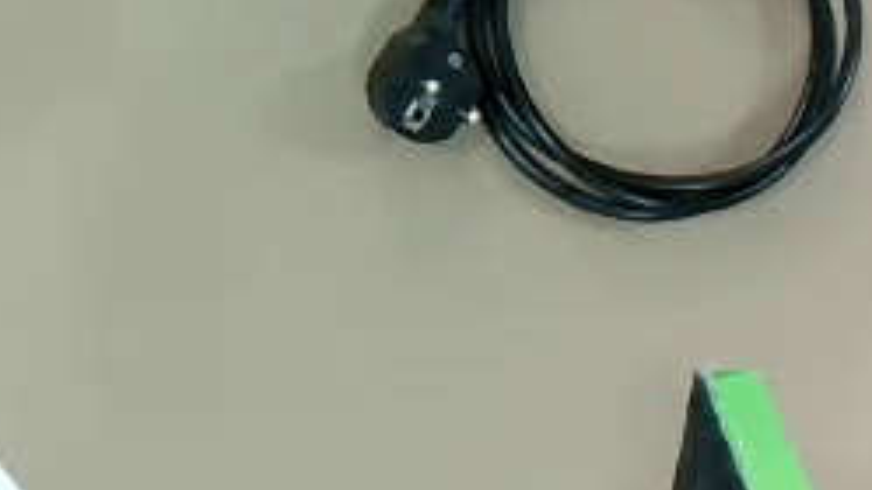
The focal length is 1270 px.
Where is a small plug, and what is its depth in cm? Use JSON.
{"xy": [425, 82], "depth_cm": 43.4}
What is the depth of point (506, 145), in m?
0.45
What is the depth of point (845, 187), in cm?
45.6
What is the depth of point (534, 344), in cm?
44.6
